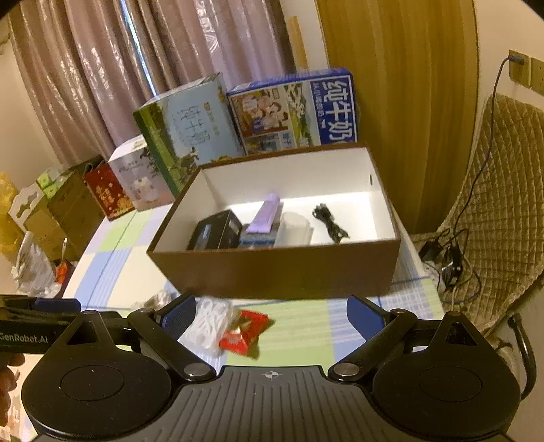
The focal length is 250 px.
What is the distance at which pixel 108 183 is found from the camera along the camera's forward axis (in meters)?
0.601

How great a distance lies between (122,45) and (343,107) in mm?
1380

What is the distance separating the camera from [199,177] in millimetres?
507

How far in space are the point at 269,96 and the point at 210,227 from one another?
1.027 ft

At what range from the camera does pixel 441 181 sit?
74.9cm

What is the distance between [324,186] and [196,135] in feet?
0.994

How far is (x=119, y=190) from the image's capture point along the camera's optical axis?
24.66 inches

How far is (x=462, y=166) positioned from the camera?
70.3cm

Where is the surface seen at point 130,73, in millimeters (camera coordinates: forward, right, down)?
(1102, -833, -954)

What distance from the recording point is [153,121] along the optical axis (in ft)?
1.587

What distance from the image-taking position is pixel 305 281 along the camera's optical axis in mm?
330

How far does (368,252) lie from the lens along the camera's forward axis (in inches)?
10.73

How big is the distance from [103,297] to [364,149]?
24.28 inches

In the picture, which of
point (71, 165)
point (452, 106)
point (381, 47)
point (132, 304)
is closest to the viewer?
point (132, 304)

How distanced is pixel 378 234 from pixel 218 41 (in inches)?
50.61

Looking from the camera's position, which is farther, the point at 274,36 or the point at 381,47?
the point at 274,36

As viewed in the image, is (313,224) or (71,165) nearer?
(313,224)

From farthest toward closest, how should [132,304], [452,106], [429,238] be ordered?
1. [429,238]
2. [452,106]
3. [132,304]

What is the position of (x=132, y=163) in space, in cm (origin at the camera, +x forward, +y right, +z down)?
(55.3, -35.1, -18.1)

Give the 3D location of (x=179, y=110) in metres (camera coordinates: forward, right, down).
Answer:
(0.475, -0.198, -0.268)

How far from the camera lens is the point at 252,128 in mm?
559

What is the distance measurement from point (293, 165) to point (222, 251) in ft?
0.829

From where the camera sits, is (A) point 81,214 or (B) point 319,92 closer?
(B) point 319,92
